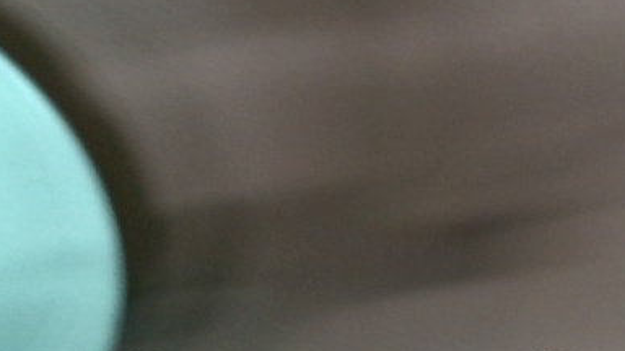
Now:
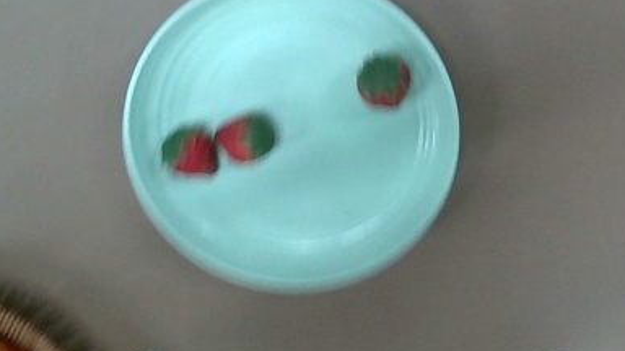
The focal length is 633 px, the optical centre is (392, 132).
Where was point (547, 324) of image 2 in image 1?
out of view
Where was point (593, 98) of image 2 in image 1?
[393, 289]
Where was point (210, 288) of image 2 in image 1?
out of view
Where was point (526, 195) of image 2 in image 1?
out of view
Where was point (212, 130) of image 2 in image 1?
out of view
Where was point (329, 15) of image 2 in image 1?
out of view
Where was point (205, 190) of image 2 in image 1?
out of view
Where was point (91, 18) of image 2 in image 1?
out of view
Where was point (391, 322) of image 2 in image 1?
out of view
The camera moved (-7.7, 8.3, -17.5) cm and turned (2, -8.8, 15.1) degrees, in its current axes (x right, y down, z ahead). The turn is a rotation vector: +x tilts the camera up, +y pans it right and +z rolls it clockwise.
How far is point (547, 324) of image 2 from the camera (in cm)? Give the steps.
Match in image 1: out of view, so can't triangulate
Estimated depth ≈ 45.5 cm
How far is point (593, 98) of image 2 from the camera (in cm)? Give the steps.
Match in image 1: (393, 289)
Lens distortion: small
With the camera's turn undone = (393, 289) rotated by (-2, 8.8, -15.1) degrees = (536, 297)
Shift in y = 297 − 98 = 199 px
Pixels from centre = 297 − 132 = 165 px
Depth = (focal length × move down − pixels from centre × move ahead) / shift = (633 × 8.3 − 165 × (-17.5)) / 199 = (5253.9 − (-2887.5)) / 199 = 8141.4 / 199 = 40.9 cm
